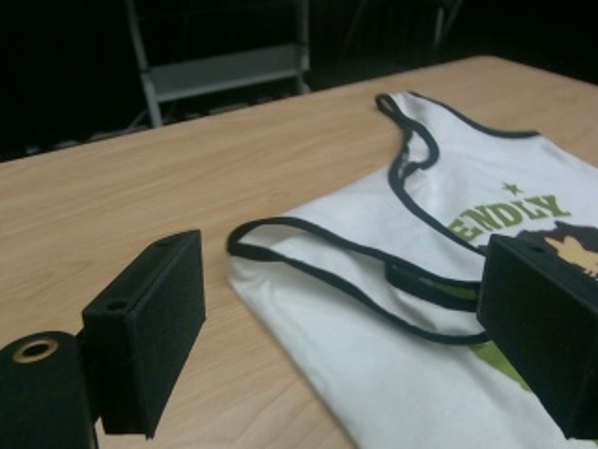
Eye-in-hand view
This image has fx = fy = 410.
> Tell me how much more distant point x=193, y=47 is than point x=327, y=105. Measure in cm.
~130.8 cm
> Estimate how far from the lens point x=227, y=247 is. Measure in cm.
~24.9 cm
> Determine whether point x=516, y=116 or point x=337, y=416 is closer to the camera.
point x=337, y=416
